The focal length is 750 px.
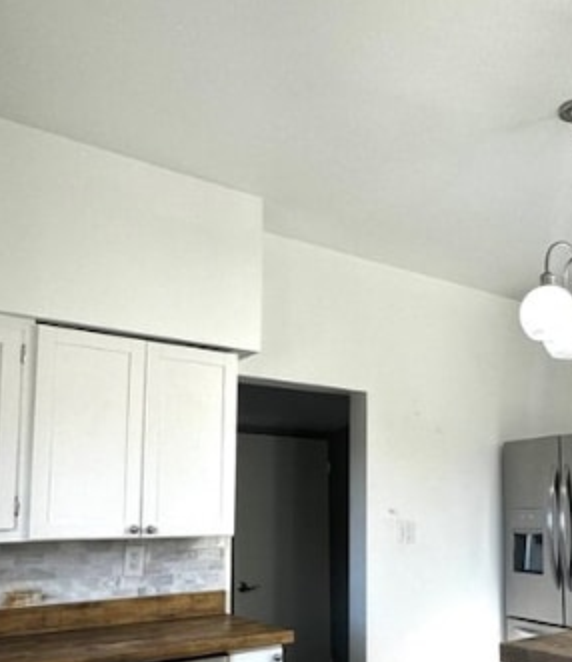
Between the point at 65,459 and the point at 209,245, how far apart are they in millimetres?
1020

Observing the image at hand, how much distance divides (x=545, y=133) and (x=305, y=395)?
209cm

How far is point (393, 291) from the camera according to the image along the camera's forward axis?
166 inches

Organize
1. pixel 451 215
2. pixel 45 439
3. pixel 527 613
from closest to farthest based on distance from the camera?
1. pixel 45 439
2. pixel 451 215
3. pixel 527 613

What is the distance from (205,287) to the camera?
10.4ft

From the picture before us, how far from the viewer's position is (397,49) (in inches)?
85.5

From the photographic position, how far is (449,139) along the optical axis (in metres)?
2.69

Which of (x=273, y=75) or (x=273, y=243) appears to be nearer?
(x=273, y=75)

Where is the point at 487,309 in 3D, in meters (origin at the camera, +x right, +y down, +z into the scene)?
(1.28, -0.14, 4.59)

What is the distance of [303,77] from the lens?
7.76 ft

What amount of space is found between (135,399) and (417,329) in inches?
74.2

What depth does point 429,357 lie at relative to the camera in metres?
4.28

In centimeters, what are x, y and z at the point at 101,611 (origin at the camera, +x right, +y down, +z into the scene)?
(-70, 109, 303)

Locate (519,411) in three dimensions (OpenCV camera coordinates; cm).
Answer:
(149, 51, 459)

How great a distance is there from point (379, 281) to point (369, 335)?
0.32m

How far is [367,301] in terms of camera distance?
4.10 meters

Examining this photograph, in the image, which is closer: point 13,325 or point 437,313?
point 13,325

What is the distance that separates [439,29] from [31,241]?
159cm

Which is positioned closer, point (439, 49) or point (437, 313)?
point (439, 49)

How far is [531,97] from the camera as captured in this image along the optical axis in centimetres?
236

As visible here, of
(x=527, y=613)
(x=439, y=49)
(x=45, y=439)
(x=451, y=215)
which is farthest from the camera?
(x=527, y=613)

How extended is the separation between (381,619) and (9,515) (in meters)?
2.06

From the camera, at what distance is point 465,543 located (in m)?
4.22
